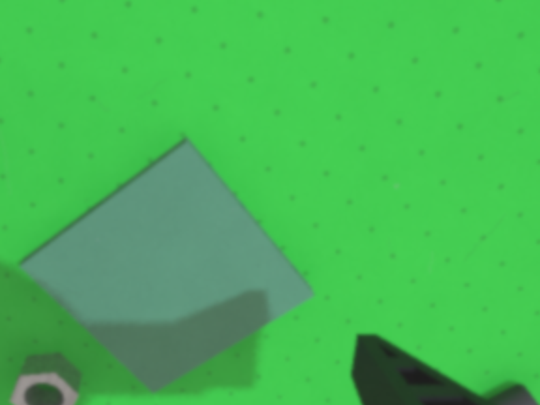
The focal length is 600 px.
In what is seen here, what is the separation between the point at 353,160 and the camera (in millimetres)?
145

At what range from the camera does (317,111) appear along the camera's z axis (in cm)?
13.8

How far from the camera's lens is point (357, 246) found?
15.5 cm

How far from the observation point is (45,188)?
0.446 ft

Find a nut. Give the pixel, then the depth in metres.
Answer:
(42, 398), 0.159 metres

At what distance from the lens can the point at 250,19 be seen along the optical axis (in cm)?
12.7

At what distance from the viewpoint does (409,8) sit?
0.431ft

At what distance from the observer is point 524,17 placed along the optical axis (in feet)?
0.447

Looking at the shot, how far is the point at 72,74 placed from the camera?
0.125 m

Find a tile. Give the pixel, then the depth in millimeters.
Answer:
(167, 269), 146 millimeters
